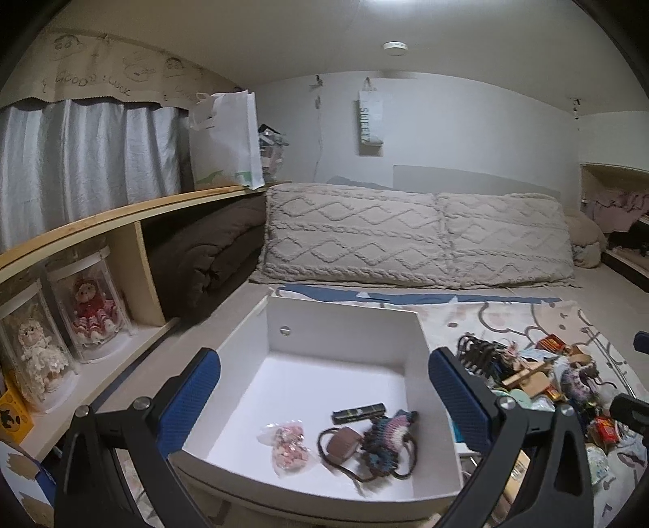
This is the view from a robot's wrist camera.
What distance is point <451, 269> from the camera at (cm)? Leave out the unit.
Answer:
78.7
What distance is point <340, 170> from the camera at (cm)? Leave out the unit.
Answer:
124.8
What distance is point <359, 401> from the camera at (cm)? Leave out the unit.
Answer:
34.9
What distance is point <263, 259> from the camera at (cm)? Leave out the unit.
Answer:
84.3
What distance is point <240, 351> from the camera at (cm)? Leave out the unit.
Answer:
33.1
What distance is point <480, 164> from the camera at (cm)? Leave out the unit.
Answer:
106.3
